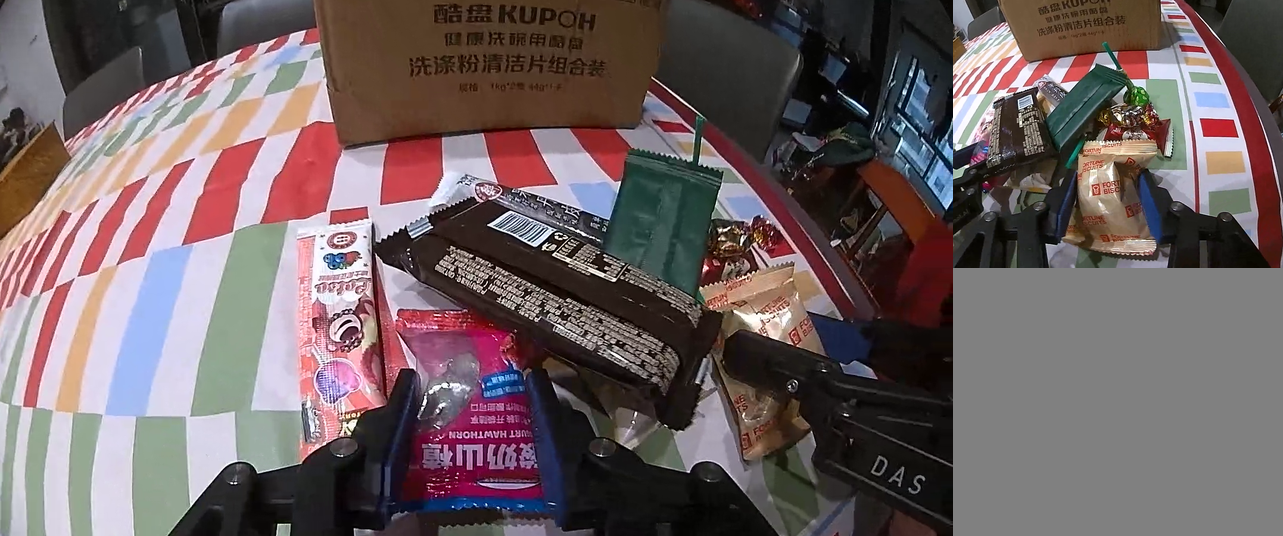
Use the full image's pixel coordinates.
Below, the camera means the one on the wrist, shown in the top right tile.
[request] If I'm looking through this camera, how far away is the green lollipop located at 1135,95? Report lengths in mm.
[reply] Maybe 158 millimetres.
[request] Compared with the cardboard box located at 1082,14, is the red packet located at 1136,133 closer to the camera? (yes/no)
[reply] Yes
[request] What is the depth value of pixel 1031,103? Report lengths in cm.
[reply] The camera is 15.8 centimetres from pixel 1031,103.
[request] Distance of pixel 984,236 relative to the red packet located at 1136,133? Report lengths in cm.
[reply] ~12.5 centimetres
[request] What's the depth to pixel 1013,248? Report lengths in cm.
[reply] Roughly 10.6 centimetres from the viewpoint.
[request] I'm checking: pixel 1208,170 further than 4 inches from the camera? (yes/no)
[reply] Yes
